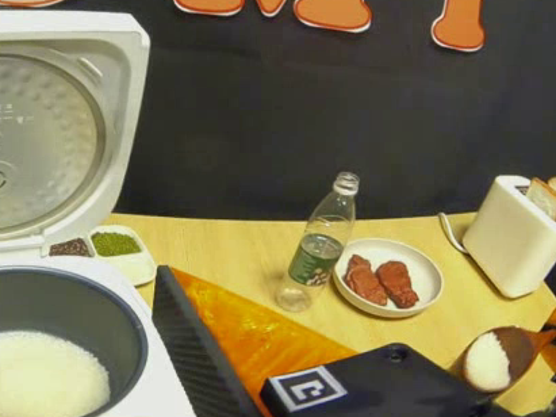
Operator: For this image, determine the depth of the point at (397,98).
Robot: about 75.8 centimetres
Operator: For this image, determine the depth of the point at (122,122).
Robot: about 31.2 centimetres
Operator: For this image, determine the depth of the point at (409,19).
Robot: about 68.4 centimetres
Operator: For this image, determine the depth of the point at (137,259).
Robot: about 61.9 centimetres
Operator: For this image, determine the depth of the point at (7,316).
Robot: about 36.8 centimetres
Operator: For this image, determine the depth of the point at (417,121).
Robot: about 79.1 centimetres
